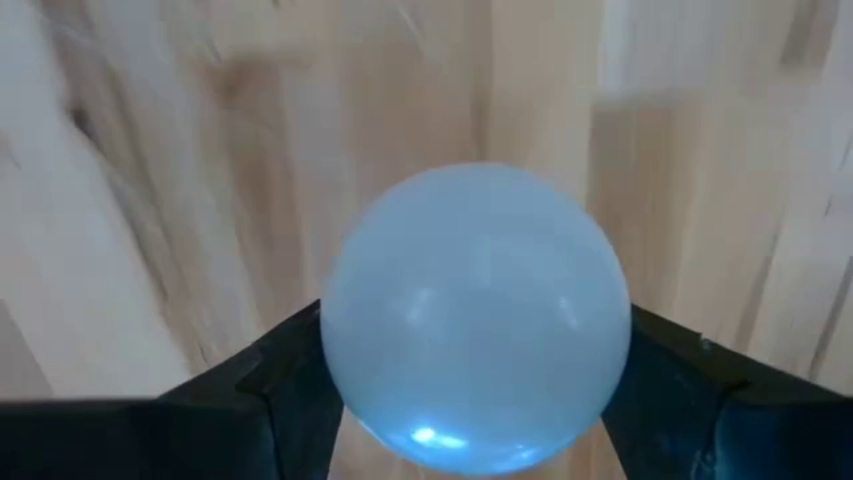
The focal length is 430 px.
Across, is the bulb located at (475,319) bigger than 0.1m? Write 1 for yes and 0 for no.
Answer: 0
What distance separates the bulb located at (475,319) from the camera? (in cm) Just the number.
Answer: 7
